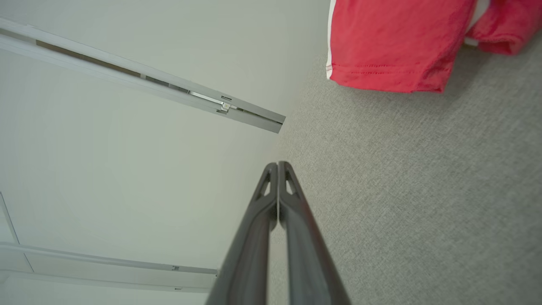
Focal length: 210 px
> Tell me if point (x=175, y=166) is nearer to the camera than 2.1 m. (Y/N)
Y
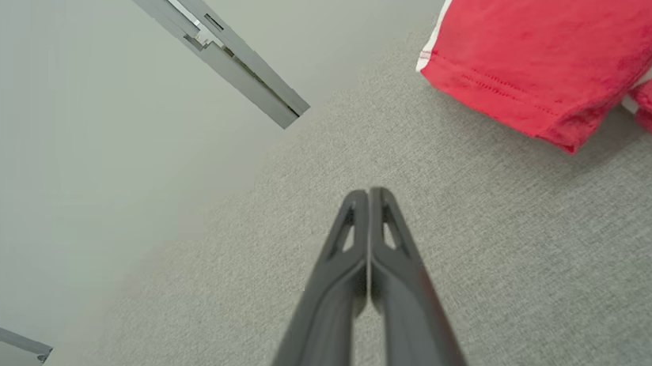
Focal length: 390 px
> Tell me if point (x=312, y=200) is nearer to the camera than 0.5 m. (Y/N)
Y
